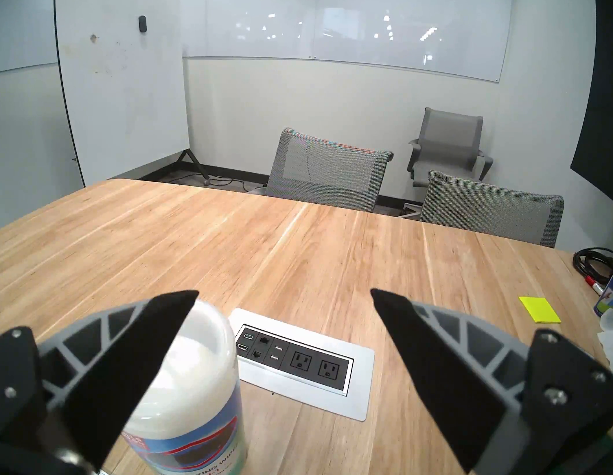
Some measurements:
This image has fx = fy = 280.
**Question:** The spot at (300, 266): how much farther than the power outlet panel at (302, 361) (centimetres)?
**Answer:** I'd say 20 cm.

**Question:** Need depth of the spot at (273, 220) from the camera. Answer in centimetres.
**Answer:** It's about 79 cm away.

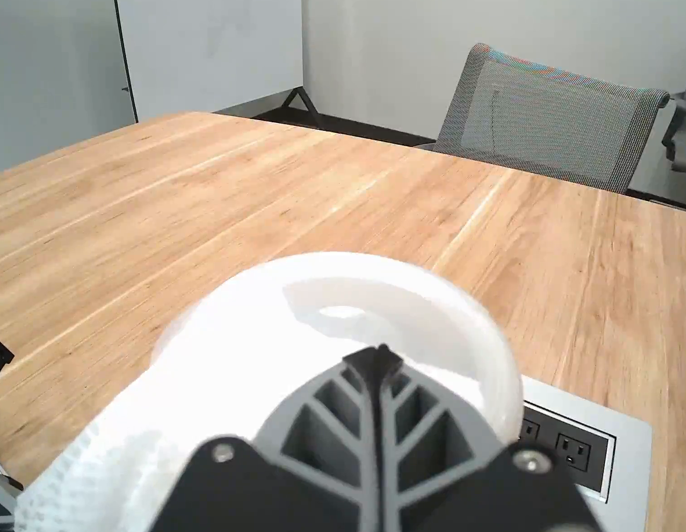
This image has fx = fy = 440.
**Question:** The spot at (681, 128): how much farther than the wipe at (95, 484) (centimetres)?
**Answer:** I'd say 165 cm.

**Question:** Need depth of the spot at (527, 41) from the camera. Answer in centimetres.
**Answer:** It's about 213 cm away.

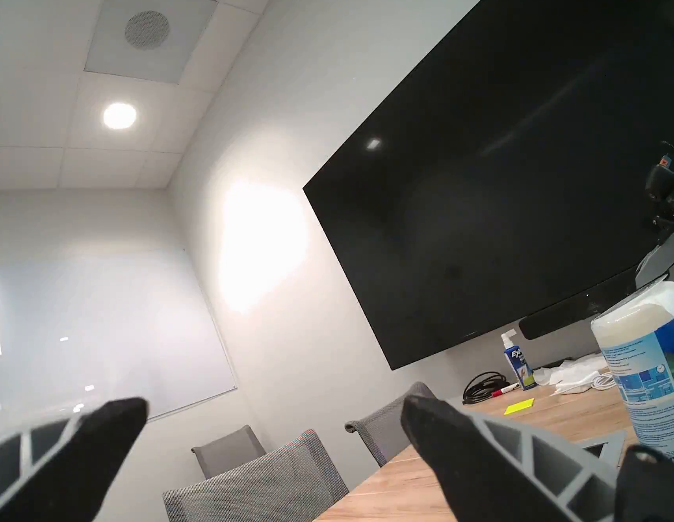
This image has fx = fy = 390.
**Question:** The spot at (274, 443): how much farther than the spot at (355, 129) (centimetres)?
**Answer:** I'd say 68 cm.

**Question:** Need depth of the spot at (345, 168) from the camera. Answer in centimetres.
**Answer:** It's about 169 cm away.

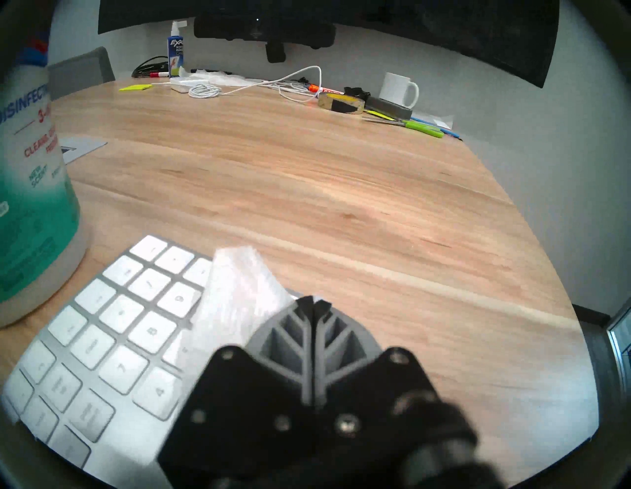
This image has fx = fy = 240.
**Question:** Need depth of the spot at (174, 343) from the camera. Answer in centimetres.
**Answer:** It's about 9 cm away.

